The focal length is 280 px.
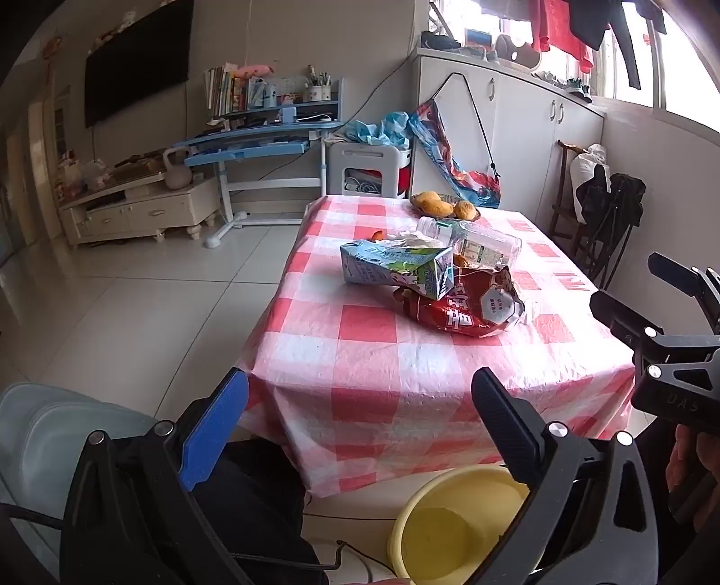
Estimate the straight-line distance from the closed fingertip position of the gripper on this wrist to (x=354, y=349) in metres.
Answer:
0.118

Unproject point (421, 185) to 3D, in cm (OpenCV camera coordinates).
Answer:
(31.7, -53.9, 129.6)

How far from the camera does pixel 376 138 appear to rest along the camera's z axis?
1.114 m

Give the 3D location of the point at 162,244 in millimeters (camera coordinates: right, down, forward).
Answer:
(-1169, -289, 1341)

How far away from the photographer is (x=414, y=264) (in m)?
0.267

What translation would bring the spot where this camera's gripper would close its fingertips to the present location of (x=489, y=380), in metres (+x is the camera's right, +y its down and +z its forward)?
(0.051, -0.001, -0.036)

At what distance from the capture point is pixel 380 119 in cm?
129.7

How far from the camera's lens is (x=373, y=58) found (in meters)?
1.081

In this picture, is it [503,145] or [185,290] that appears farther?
[503,145]

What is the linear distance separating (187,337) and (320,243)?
688 millimetres

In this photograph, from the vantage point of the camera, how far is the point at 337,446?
0.904 ft

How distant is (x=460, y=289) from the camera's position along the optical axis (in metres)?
0.280

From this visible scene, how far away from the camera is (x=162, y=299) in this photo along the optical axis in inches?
37.34

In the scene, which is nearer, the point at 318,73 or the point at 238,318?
the point at 238,318

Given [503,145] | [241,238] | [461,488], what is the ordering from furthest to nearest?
[241,238]
[503,145]
[461,488]

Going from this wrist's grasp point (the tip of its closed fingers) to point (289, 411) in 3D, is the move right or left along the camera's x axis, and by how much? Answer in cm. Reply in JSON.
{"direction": "left", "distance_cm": 6.3}

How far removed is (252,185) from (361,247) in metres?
1.339

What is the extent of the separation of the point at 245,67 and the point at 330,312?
158.8cm

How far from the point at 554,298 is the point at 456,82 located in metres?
1.202

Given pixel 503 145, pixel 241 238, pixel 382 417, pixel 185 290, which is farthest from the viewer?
pixel 241 238

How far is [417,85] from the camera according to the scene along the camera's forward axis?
101.7cm

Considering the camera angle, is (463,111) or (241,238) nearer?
(463,111)

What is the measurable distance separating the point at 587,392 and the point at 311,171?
5.046ft

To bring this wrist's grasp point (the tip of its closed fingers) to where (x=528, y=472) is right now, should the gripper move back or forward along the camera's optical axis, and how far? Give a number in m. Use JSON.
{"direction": "back", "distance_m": 0.075}

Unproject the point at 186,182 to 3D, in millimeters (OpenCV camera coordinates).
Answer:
(-948, -607, 1231)

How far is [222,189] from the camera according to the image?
1.355m

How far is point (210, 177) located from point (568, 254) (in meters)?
2.038
